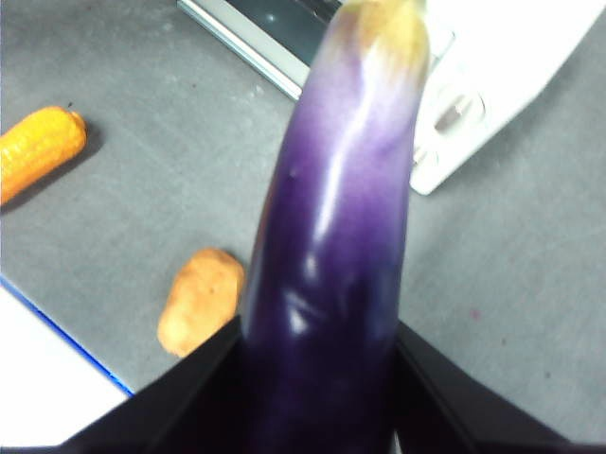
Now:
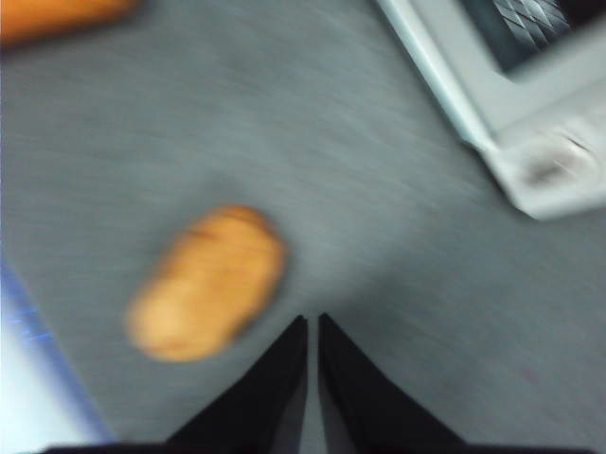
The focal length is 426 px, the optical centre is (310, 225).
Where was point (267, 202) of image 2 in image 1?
[233, 240]
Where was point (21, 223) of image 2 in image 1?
[75, 299]
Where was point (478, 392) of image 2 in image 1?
[429, 335]
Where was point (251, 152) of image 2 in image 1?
[214, 210]
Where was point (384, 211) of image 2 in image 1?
hidden
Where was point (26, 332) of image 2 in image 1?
[94, 367]
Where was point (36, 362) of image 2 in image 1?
[105, 385]
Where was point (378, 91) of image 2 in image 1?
hidden
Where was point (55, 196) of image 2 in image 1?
[91, 276]
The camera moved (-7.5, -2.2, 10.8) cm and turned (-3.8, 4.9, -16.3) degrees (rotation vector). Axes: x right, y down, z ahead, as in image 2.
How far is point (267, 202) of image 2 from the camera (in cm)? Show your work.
In image 1: (233, 240)
Lens distortion: small
Without the rotation = (233, 240) rotated by (3.8, -4.9, 16.3) degrees = (198, 184)
Parallax in x = 198 - 267 = -69 px
Pixels from centre = 198 - 310 = -112 px
Depth = (focal length * move right - pixels from centre * move ahead) / parallax = (426 * (-7.5) - (-112) * 10.8) / (-69) = (-3195 - (-1209.6)) / (-69) = -1985.4 / (-69) = 28.8 cm
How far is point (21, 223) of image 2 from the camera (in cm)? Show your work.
In image 1: (75, 299)
Lens distortion: small
Without the rotation = (75, 299) rotated by (3.8, -4.9, 16.3) degrees = (18, 196)
Parallax in y = 196 - 223 = -27 px
Pixels from centre = 196 - 225 = -29 px
Depth = (focal length * move down - pixels from centre * move ahead) / parallax = (426 * (-2.2) - (-29) * 10.8) / (-27) = (-937.2 - (-313.2)) / (-27) = -624 / (-27) = 23.1 cm
